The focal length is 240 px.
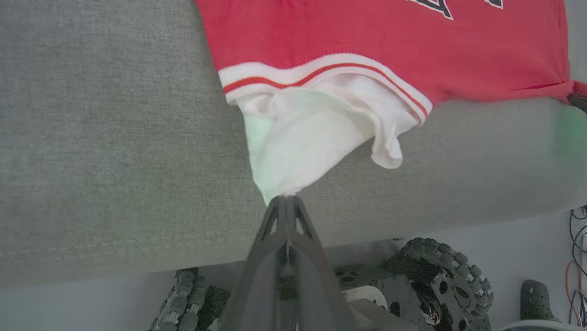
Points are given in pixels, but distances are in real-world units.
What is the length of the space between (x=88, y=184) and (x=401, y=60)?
23.8cm

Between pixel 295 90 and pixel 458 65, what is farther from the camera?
pixel 458 65

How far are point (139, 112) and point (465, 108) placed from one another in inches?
10.93

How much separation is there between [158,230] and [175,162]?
0.046 m

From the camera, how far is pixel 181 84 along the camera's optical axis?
0.150m

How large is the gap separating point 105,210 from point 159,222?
0.103 ft

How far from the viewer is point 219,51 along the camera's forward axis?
14.9cm

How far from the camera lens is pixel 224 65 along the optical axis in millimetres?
149

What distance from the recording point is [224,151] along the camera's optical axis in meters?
0.165

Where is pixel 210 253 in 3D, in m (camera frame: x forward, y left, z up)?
(0.172, 0.059, -0.063)

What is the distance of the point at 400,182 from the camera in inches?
8.83

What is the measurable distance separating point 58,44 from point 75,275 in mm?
138

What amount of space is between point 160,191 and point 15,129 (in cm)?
8.2

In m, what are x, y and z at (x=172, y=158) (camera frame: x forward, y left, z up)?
(0.155, 0.077, 0.005)

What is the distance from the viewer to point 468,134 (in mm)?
234

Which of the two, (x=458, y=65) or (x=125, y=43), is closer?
(x=125, y=43)

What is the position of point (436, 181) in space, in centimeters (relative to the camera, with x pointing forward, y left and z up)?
(23.3, -13.7, -1.5)

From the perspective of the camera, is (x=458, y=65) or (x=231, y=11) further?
(x=458, y=65)

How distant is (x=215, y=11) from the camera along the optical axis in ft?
0.491

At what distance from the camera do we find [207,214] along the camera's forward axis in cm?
16.8

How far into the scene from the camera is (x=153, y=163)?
151 mm
